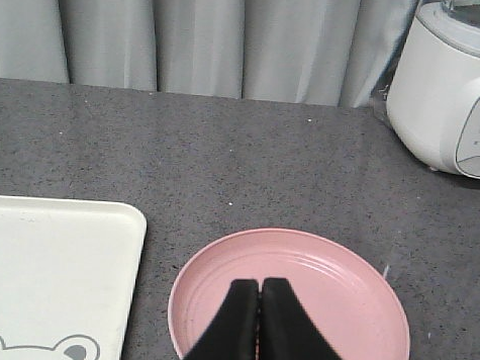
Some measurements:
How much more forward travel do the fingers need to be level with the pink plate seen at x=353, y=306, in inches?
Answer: 11.0
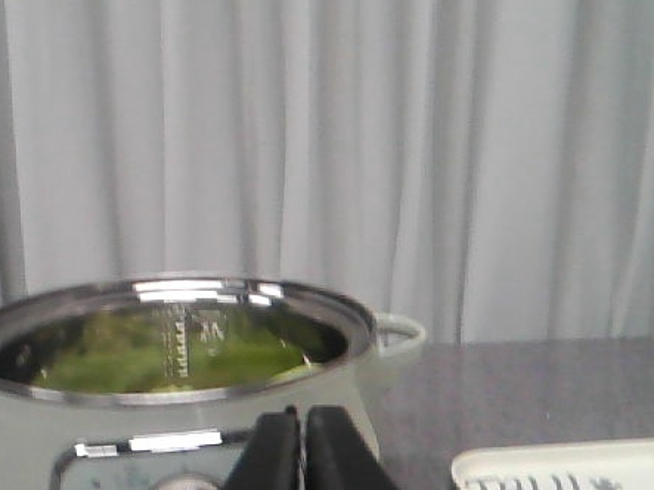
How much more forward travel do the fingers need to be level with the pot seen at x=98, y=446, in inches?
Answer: 6.5
